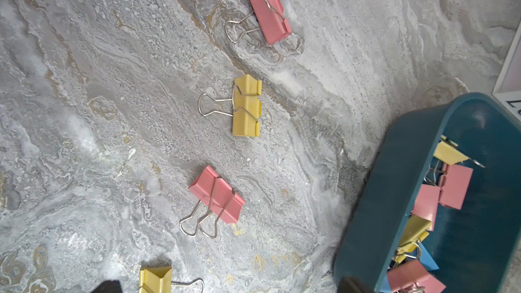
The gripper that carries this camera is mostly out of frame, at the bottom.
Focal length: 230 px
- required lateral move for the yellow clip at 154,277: left
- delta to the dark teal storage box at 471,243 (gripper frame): right: 28.3 cm, then down: 11.7 cm, then forward: 13.4 cm
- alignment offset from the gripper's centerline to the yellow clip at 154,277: left: 6.4 cm, then down: 8.6 cm
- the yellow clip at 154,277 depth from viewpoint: 19.6 cm
